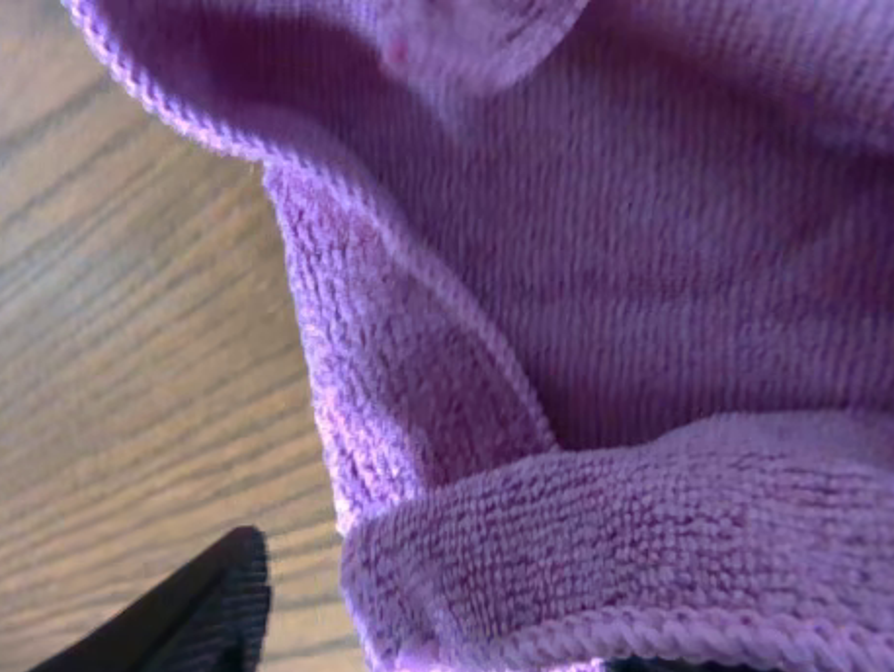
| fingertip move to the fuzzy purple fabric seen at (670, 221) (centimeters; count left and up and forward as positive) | [-4.0, +4.6, +3.5] |
